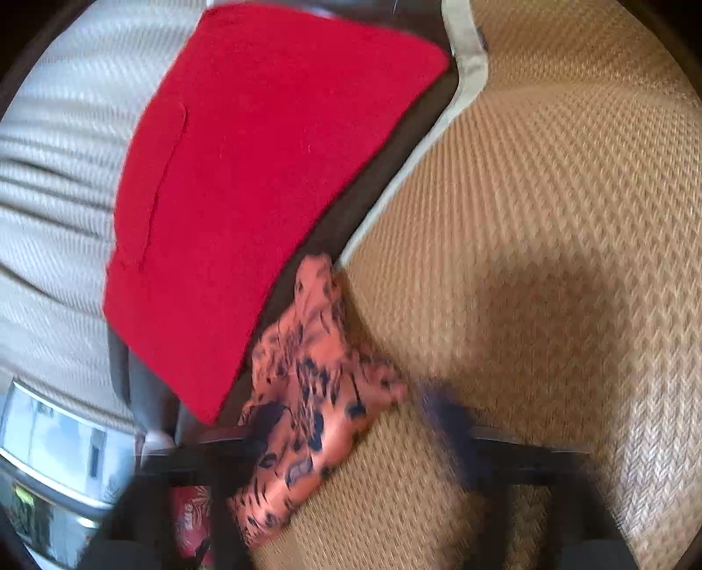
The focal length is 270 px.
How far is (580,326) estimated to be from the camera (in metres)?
0.066

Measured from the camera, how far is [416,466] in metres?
0.101

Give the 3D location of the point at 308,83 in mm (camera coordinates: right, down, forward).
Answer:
(-50, -241, 210)

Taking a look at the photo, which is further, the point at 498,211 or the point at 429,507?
the point at 498,211

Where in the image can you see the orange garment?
(316, 394)

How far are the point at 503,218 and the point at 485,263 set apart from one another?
24 mm

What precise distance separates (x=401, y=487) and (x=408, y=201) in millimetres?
173

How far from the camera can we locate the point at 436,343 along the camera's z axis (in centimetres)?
11.9

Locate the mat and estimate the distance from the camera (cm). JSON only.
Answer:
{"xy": [548, 219], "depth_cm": 8.4}

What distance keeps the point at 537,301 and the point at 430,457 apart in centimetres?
7.6

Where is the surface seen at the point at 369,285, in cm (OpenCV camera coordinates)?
(1.1, -1.3, 17.9)

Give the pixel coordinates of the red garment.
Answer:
[263,175]

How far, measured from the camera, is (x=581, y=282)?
69mm

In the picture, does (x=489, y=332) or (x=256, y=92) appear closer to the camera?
(x=489, y=332)

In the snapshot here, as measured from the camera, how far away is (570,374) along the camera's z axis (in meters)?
0.065

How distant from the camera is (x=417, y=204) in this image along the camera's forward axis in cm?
16.2

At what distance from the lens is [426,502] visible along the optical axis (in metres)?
0.086

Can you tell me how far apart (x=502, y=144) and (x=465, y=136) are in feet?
0.120

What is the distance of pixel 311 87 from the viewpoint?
21.2cm

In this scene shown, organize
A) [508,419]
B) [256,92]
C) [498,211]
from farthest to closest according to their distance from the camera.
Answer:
[256,92] > [498,211] > [508,419]
